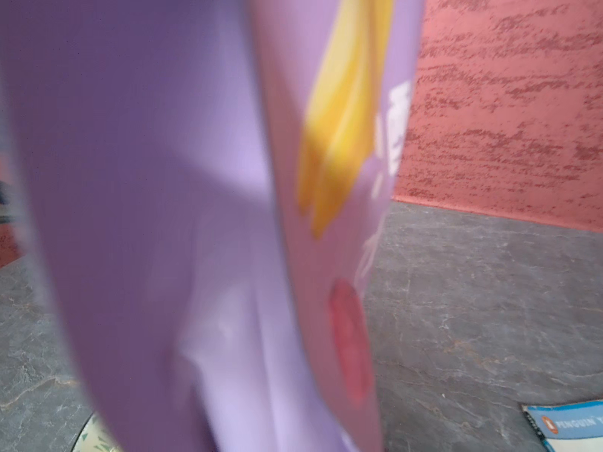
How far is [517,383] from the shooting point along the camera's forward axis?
27.5cm

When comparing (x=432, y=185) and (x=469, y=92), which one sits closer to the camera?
(x=469, y=92)

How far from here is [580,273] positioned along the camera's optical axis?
387 mm

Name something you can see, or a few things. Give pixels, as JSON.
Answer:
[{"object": "blue dog-picture book", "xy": [590, 422]}, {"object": "pouch", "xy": [179, 195]}]

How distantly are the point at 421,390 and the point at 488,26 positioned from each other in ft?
1.60

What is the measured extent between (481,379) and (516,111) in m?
0.40

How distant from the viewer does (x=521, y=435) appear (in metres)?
0.24

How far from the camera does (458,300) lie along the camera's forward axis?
358 mm

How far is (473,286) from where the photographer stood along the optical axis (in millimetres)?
376

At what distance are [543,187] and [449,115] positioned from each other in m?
0.20

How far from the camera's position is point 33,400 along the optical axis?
0.27 m

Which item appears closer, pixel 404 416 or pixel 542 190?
pixel 404 416

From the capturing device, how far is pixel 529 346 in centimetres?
30.6

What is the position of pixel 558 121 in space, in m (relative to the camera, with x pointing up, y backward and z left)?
(0.155, -0.431, -0.404)

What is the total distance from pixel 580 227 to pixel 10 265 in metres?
1.05

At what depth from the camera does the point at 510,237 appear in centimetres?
45.4

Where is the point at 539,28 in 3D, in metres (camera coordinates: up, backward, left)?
(0.265, -0.387, -0.340)

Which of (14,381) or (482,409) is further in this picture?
(14,381)
